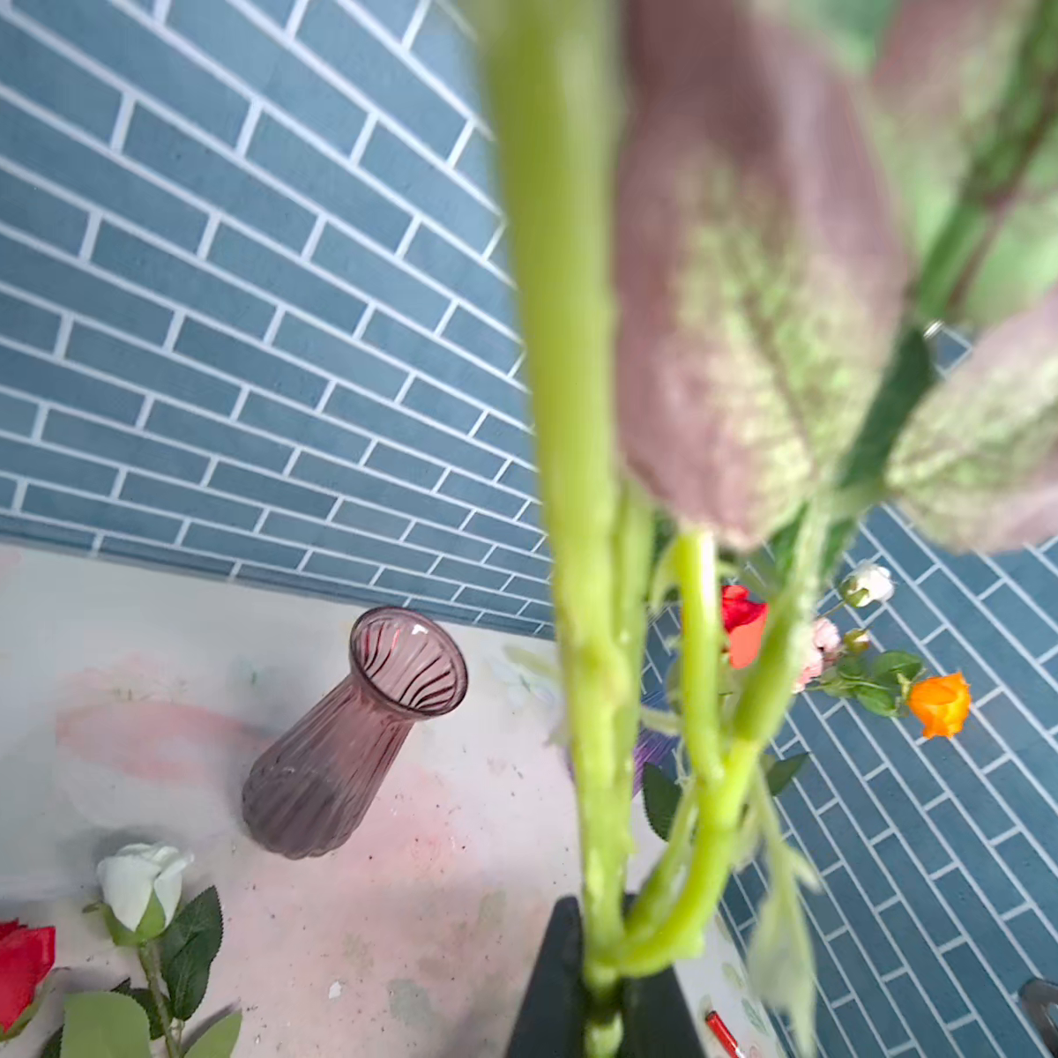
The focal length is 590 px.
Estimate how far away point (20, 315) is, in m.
0.44
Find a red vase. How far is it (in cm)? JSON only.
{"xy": [316, 777], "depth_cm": 47.0}
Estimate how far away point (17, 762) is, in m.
0.44
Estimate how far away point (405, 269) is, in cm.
52.9
